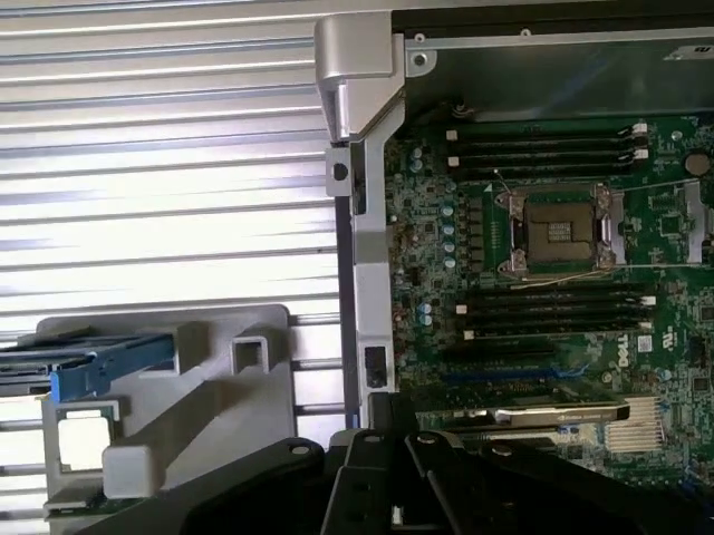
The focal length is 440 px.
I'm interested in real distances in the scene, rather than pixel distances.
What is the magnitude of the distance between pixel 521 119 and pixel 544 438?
10.32 inches

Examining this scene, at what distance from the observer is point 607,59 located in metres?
0.24

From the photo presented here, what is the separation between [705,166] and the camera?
0.35m

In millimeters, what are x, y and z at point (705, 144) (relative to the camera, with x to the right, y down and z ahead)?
(286, -105, 355)

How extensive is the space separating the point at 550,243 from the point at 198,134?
310mm

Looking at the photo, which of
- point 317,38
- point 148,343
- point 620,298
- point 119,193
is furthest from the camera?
point 119,193

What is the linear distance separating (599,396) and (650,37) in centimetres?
22.1

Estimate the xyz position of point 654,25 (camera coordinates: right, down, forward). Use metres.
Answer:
(0.146, -0.121, 0.213)

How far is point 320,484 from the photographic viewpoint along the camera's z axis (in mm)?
98

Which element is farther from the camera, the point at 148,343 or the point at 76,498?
the point at 76,498

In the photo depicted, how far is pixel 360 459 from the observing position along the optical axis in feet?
0.32

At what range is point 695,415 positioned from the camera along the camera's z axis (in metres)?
0.36

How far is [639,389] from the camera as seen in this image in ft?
1.18

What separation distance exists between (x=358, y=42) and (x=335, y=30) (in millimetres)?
13

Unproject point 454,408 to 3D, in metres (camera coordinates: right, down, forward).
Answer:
(0.067, 0.093, 0.300)

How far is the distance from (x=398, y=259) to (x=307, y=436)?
0.17 meters

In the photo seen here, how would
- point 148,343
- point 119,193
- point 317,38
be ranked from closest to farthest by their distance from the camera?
point 317,38 → point 148,343 → point 119,193

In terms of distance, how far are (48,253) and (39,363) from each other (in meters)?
0.19

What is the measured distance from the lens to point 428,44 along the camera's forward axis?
0.21m

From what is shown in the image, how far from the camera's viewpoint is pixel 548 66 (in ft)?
0.80

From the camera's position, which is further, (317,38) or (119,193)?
(119,193)

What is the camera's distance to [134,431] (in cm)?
37.6
